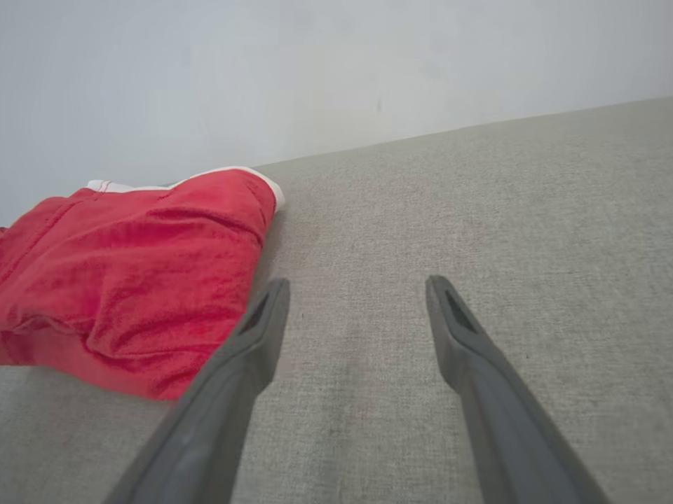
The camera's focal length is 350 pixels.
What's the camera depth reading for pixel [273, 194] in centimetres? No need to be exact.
28 cm

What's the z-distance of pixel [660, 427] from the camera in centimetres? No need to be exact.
10 cm

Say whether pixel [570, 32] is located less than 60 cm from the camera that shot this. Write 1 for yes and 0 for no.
1

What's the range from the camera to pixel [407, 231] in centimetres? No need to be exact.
22 cm

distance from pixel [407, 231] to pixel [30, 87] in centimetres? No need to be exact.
78 cm

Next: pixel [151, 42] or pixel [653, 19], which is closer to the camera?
Pixel [653, 19]

